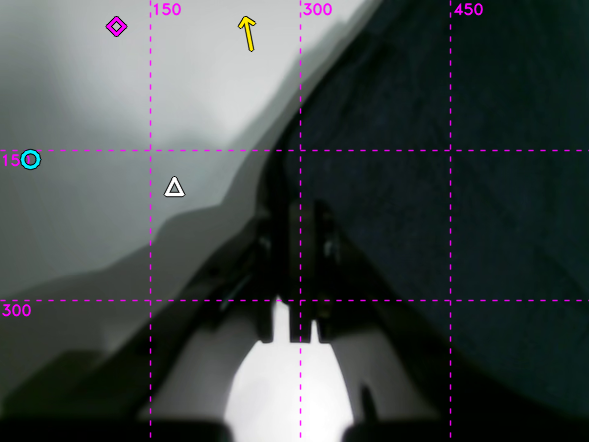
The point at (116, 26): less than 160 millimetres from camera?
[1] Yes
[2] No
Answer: [1] Yes
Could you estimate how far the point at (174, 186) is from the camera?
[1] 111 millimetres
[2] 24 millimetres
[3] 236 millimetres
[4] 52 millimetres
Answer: [1] 111 millimetres
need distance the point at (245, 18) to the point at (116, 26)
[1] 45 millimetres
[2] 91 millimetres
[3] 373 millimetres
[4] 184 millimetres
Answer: [1] 45 millimetres
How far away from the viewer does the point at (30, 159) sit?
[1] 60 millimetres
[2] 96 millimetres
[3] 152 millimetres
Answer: [2] 96 millimetres
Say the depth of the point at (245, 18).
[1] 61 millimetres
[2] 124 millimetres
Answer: [2] 124 millimetres
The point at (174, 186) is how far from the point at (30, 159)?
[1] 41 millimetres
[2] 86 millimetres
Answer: [1] 41 millimetres
